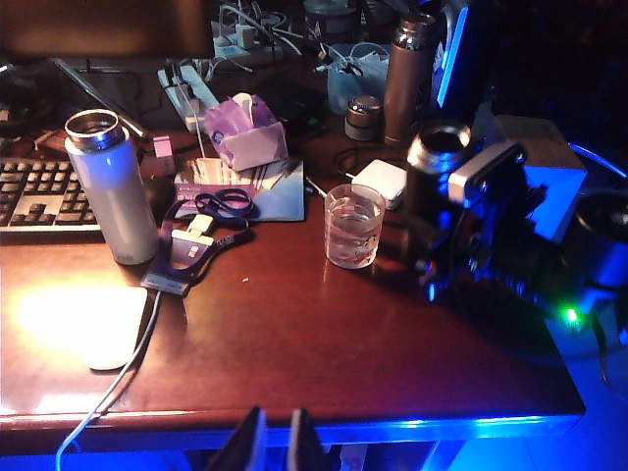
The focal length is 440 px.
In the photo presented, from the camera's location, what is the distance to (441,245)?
0.429m

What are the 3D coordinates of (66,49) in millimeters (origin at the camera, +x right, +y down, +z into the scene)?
(-441, -323, 770)

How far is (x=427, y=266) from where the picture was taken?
445 millimetres

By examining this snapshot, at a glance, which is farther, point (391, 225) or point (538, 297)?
point (391, 225)

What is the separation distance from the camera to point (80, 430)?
1.475 feet

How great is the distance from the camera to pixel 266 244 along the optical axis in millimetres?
645

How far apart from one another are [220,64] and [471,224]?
0.834 m

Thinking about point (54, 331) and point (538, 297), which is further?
point (54, 331)

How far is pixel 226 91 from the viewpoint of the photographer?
0.969m

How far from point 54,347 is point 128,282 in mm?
112

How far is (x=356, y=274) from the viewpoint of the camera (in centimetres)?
61.1

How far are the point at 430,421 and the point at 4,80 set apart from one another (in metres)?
0.934

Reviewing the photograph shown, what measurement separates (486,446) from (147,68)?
4.399 ft

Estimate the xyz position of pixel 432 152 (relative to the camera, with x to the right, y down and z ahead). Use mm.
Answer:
(101, -77, 410)

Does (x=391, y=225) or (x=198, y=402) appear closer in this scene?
(x=198, y=402)

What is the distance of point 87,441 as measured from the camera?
464 millimetres

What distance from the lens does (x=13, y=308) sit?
0.549 m

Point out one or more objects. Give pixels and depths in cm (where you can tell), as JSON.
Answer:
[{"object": "thermos", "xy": [432, 191], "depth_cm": 42.4}, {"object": "desk", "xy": [295, 342], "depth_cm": 53.0}, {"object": "cup", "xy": [353, 227], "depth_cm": 56.2}, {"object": "white charger", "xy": [381, 183]}]
